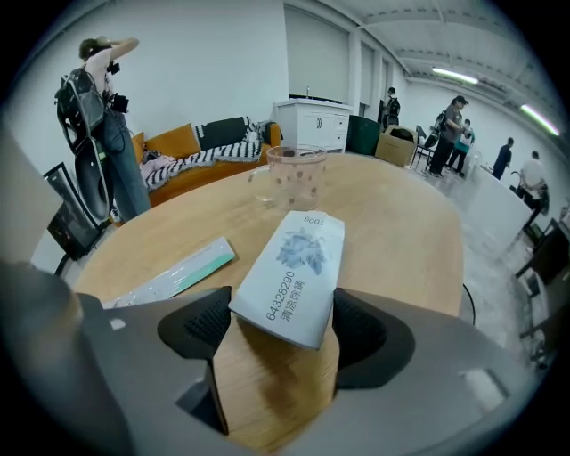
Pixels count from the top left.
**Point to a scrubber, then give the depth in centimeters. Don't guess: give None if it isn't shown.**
None

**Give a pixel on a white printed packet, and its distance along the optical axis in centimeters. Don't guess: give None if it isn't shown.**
(294, 272), 9cm

